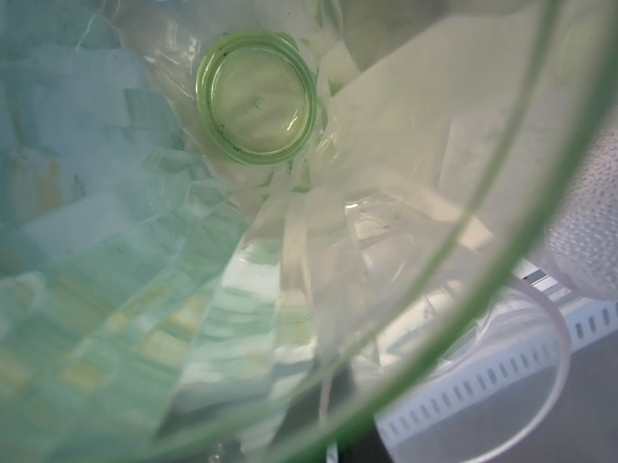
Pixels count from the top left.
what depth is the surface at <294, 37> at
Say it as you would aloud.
thirteen centimetres
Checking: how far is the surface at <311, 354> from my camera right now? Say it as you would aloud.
sixteen centimetres
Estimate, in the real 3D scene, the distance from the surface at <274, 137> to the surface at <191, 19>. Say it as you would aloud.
six centimetres
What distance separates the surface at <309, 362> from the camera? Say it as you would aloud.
fifteen centimetres
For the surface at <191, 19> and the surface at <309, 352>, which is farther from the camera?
the surface at <309, 352>
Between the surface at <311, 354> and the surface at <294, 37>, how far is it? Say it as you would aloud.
sixteen centimetres
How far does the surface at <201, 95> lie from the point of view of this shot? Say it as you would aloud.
fourteen centimetres
